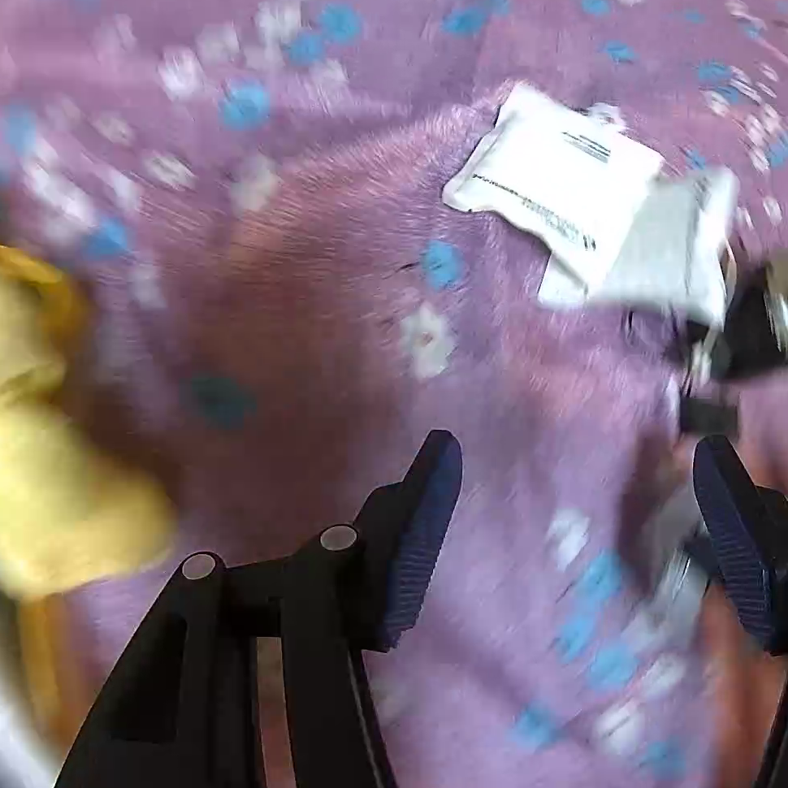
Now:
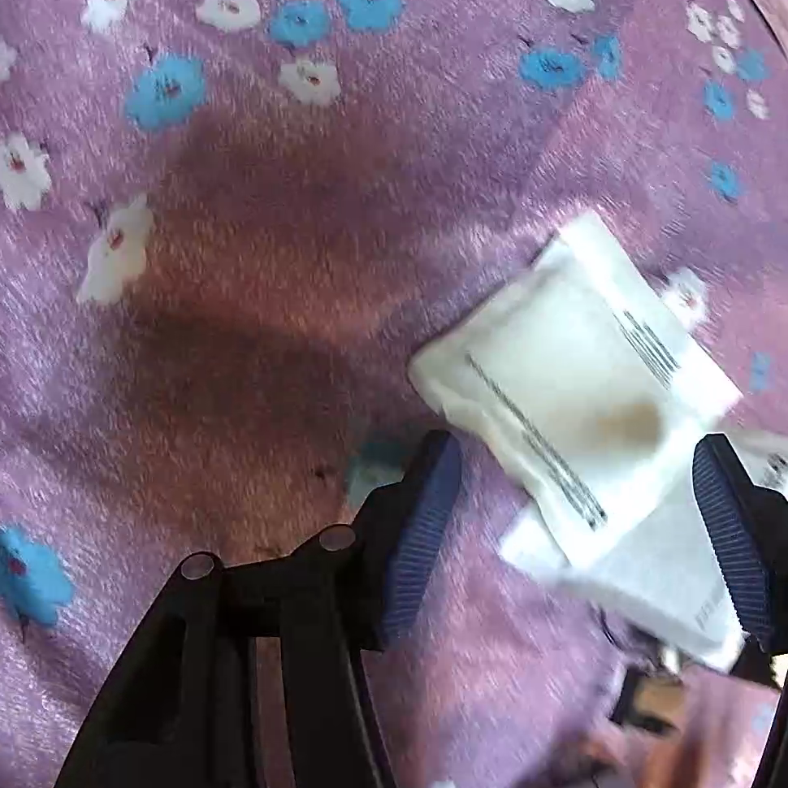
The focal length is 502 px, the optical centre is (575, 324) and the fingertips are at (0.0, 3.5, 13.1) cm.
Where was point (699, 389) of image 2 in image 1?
[631, 160]
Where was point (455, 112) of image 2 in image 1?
[418, 61]
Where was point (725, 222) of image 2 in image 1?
[627, 74]
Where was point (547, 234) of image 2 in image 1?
[498, 103]
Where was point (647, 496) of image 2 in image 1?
[621, 227]
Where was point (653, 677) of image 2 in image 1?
[700, 394]
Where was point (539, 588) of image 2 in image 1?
[577, 319]
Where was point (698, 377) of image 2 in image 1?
[626, 153]
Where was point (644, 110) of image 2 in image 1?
[538, 25]
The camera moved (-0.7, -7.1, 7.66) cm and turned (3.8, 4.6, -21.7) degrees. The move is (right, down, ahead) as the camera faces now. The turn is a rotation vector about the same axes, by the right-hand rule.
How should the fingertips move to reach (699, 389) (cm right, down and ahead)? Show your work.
Same point in image 1: (631, 160)
Lens distortion: small
Without the rotation = (631, 160) rotated by (-3.8, -4.6, 21.7) degrees = (640, 221)
Parallax in y = 221 - 389 = -168 px
Pixels from centre = 221 - 324 = -103 px
Depth = (focal length * move down - pixels from centre * move ahead) / parallax = (502 * (-7.1) - (-103) * 7.66) / (-168) = (-3564.2 - (-788.98)) / (-168) = -2775.22 / (-168) = 16.5 cm
Right of the camera = (x - centre x) * depth / focal length = (699 - 575) * 16.5 / 502 = 4.1 cm
Down from the camera = (y - centre y) * depth / focal length = (389 - 324) * 16.5 / 502 = 2.1 cm
From the fingertips = (right, down, depth) - fingertips = (4.1, 2.1, 16.5) - (0.0, 3.5, 13.1) = (4.1, -1.4, 3.4) cm
Would the fingertips close on that exact spot? no
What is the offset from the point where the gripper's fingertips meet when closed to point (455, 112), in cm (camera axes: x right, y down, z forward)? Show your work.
Same point in image 1: (418, 61)
Lens distortion: too large to triangulate
Depth by eye ≈ 13.7 cm
Right of the camera ≈ -3.6 cm
Down from the camera ≈ -6.3 cm
From the fingertips = (right, down, depth) - fingertips = (-3.6, -6.3, 13.7) - (0.0, 3.5, 13.1) = (-3.6, -9.8, 0.6) cm
Would the fingertips close on that exact spot? no
